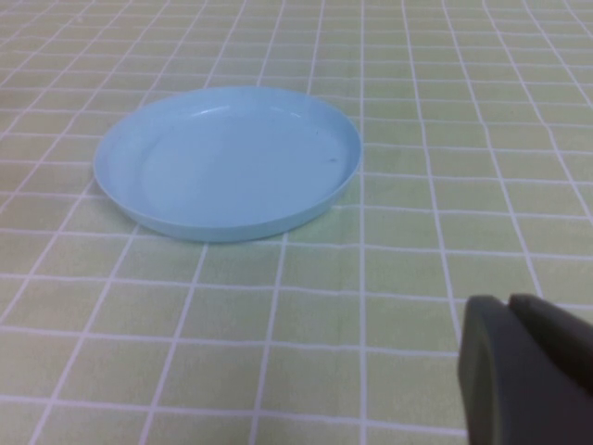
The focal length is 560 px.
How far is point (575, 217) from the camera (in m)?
0.378
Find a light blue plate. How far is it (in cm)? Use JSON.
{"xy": [227, 158], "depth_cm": 43.4}
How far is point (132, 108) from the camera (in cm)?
50.6
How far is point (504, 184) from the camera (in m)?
0.408
